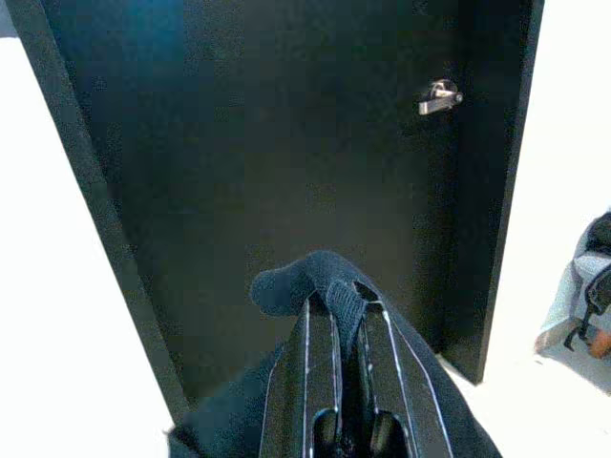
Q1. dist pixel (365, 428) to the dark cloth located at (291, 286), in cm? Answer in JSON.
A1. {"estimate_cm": 5}

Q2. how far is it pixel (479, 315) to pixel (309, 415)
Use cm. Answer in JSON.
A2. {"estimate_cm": 107}

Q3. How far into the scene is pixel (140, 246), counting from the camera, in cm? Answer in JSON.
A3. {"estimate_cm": 57}

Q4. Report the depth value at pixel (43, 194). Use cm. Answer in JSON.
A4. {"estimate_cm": 46}

